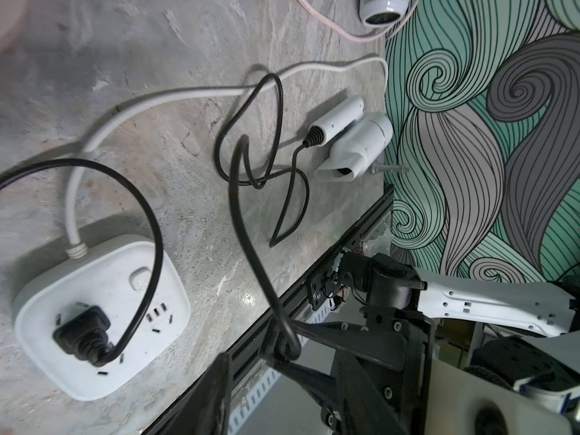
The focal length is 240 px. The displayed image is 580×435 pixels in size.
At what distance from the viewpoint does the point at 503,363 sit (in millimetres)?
221

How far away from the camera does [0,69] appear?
0.138m

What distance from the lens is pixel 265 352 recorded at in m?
0.149

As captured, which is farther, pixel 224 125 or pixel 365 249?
pixel 365 249

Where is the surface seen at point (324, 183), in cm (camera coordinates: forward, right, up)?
(41.4, 5.8, 5.3)

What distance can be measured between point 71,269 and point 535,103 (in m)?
0.704

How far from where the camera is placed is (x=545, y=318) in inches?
13.35

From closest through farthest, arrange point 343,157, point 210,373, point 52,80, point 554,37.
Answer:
point 210,373
point 52,80
point 343,157
point 554,37

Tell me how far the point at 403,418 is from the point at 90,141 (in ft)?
0.870

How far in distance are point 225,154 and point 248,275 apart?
0.144 m

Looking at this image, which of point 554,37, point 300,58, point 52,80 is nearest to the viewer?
point 52,80

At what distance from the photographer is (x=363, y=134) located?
0.384m

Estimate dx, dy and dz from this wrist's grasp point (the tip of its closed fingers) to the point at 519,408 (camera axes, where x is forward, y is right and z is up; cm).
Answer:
(0.2, 9.3, -1.8)

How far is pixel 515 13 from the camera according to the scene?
0.432m

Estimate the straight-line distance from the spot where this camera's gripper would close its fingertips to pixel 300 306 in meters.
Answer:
0.333

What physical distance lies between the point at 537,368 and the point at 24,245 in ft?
1.357

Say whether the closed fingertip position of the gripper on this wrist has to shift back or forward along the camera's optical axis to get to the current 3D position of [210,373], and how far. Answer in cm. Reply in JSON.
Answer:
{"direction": "back", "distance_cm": 1.7}

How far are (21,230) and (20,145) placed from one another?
5.1 centimetres

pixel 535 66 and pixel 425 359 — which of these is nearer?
pixel 425 359

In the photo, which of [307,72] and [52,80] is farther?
[307,72]

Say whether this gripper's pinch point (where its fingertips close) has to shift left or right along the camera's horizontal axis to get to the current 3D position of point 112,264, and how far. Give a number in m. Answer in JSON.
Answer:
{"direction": "left", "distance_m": 0.125}

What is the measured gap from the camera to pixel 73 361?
0.161m

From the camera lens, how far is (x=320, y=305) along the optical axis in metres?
0.456

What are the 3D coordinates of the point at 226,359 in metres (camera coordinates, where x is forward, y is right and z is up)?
(0.084, -0.022, -0.046)

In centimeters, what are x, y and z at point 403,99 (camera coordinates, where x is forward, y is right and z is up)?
(57.9, 26.4, 25.8)

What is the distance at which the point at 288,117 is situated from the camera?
0.324 metres

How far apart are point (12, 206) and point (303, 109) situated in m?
0.308
